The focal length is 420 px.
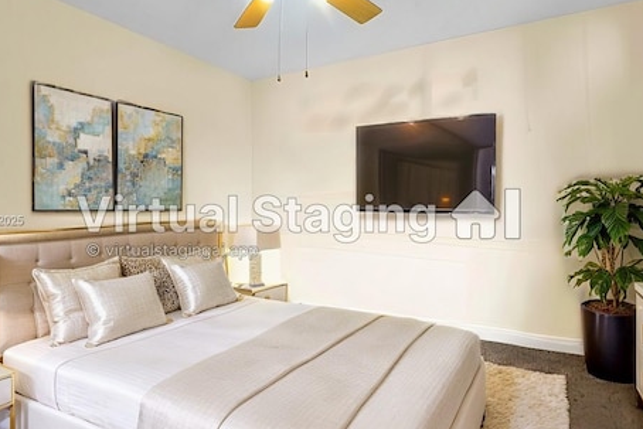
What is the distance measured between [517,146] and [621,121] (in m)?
0.73

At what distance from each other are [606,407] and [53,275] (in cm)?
351

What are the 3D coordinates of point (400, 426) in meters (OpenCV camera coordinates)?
(0.27, 0.73, 1.43)

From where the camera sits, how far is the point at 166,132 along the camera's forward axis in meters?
3.62

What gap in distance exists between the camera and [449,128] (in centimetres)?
391

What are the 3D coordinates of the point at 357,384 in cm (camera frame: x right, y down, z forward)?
(15, 71, 172)

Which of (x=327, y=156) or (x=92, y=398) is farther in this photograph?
(x=327, y=156)

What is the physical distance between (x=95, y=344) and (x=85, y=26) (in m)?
2.27

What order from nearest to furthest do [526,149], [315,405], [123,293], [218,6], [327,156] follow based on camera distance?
[315,405], [123,293], [218,6], [526,149], [327,156]

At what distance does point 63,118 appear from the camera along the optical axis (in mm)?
2790

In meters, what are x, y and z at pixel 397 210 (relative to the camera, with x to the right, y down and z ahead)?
(0.75, -0.04, 4.20)

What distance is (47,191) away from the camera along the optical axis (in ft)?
8.89

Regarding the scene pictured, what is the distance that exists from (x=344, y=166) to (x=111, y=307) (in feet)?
9.16

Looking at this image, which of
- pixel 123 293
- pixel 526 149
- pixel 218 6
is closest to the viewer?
pixel 123 293

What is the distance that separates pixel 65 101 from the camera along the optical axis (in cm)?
280

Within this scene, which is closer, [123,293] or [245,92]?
[123,293]

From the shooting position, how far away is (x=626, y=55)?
11.0 ft

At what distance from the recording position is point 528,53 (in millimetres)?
3650

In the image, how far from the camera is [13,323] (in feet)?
7.64

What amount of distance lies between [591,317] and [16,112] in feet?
13.7

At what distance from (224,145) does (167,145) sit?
2.90 ft

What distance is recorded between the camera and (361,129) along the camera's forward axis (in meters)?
4.34

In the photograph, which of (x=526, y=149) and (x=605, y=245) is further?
(x=526, y=149)
